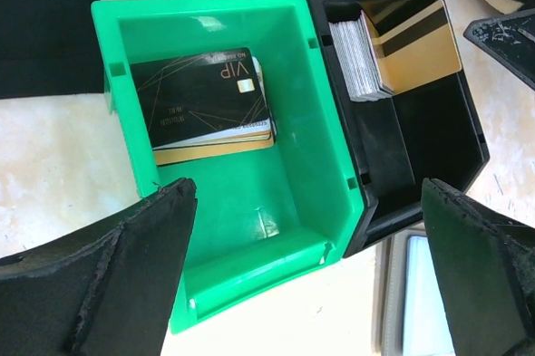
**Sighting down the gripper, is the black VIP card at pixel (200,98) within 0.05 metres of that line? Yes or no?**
No.

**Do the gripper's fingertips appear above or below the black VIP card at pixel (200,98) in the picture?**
Below.

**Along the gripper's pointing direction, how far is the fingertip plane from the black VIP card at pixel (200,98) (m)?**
0.104

